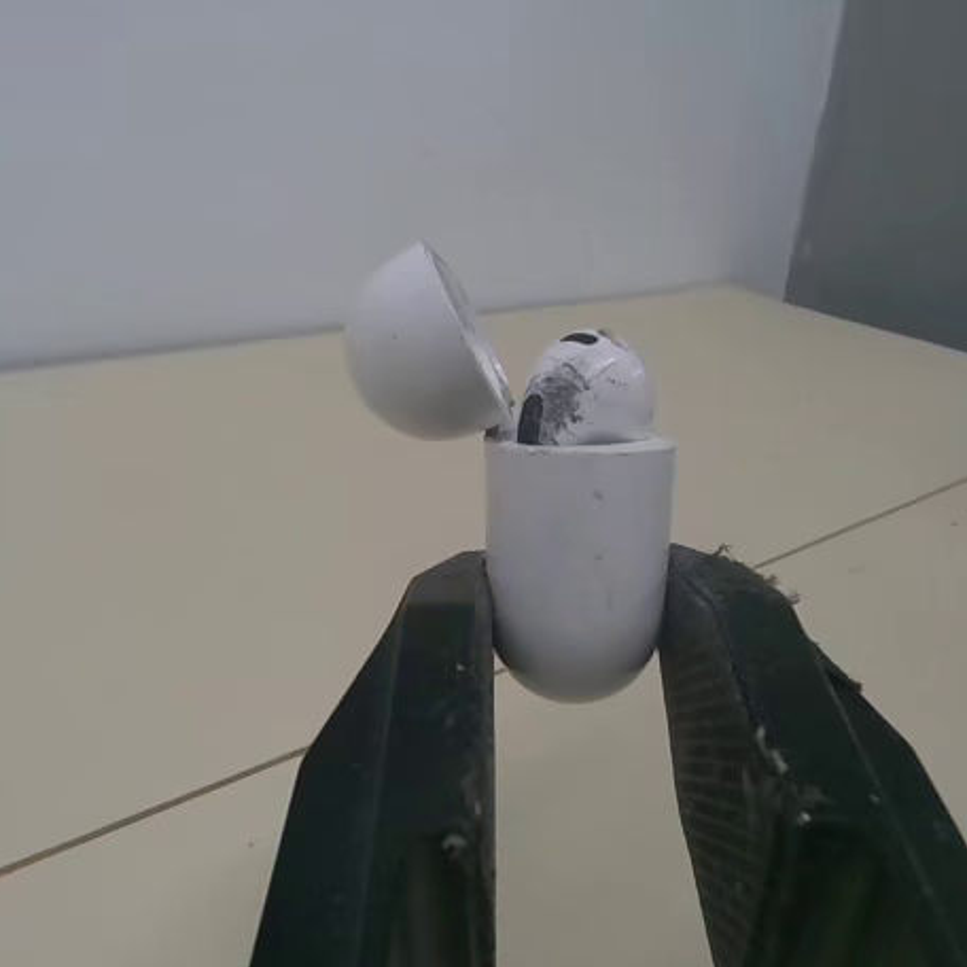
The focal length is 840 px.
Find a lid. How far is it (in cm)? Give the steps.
Pixel: (427, 372)
Endpoints: (376, 273), (458, 436)
Span in the image = √((458 − 376)² + (436 − 273)²) = 182 px
Physical span ≈ 1.8 cm
Depth = focal length × physical span / span in the image = 840 × 1.8 / 182 = 8.3 cm
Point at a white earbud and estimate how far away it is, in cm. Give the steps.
Pixel: (590, 393)
Endpoints: (529, 387), (652, 387)
Span in the image = 652 − 529 = 123 px
Physical span ≈ 1.3 cm
Depth = focal length × physical span / span in the image = 840 × 1.3 / 123 = 8.9 cm
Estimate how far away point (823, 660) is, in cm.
7.1
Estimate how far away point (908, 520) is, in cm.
39.0
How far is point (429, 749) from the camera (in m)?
0.06
